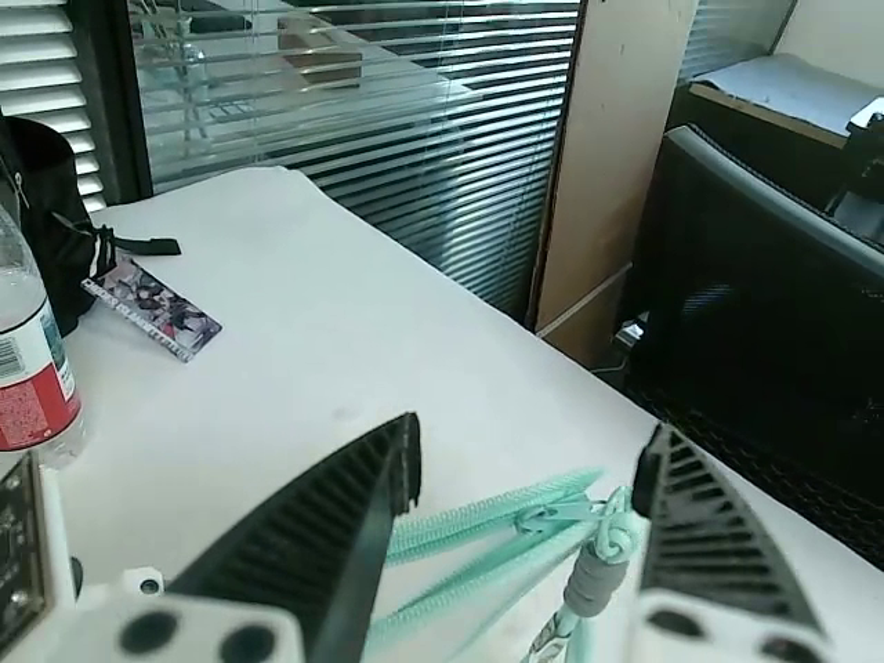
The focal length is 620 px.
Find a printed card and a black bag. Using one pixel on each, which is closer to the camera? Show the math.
Printed card: at (154, 308), depth ≈ 51.1 cm
Black bag: at (49, 194), depth ≈ 44.4 cm
Depths: 44.4 < 51.1
Answer: black bag
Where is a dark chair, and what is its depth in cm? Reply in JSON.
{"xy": [774, 318], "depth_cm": 52.2}
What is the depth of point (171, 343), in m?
0.501
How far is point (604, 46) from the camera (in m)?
1.057
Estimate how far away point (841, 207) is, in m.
1.103
